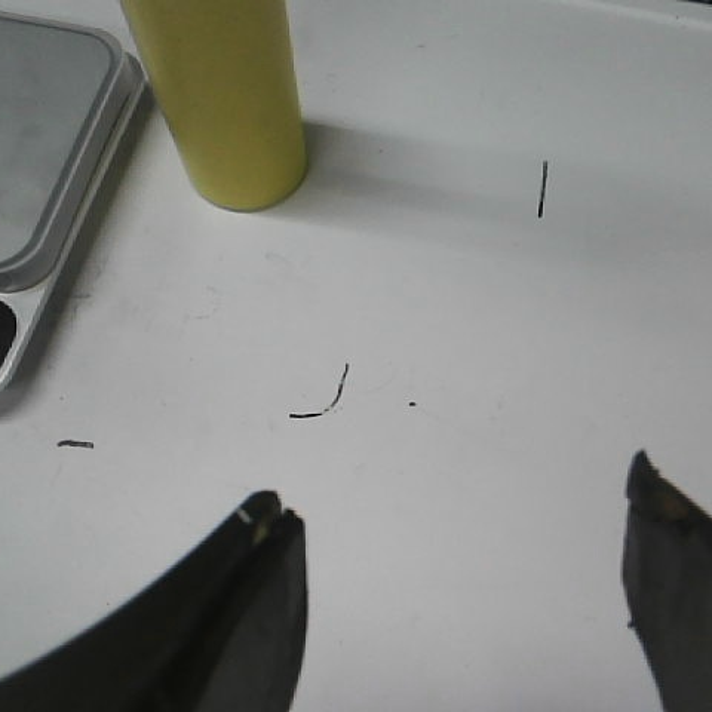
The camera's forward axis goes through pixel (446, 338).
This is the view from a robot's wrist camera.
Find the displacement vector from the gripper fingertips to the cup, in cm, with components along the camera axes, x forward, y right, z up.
(17.1, -9.3, 14.3)
